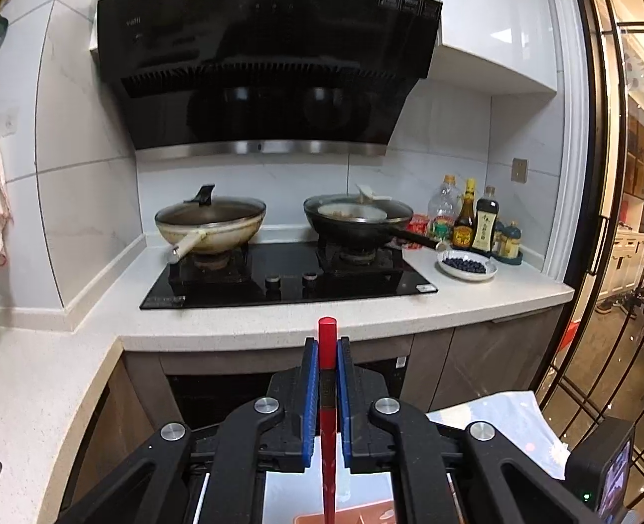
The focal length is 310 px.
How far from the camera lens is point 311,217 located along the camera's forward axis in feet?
2.75

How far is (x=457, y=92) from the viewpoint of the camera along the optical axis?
3.475ft

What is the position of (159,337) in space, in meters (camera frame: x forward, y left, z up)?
(0.555, 0.335, -0.153)

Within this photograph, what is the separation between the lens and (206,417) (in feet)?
2.24

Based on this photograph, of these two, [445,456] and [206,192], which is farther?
[206,192]

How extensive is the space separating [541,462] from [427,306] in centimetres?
45.3

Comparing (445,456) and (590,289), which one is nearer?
(445,456)

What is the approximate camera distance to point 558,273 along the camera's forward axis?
2.758 feet

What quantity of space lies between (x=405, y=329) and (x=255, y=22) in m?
0.81

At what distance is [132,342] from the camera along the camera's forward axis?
0.55m

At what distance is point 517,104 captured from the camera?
36.95 inches

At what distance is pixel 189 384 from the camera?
633mm

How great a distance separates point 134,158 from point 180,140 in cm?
21.3

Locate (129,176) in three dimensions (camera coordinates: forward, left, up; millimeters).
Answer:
(885, 667, 297)

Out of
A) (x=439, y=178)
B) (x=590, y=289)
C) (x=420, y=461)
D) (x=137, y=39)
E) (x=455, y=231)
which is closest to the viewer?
(x=420, y=461)

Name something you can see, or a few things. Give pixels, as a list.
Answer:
- long red chopstick (327,466)

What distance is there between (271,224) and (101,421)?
0.87 meters

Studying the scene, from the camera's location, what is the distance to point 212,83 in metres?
0.74
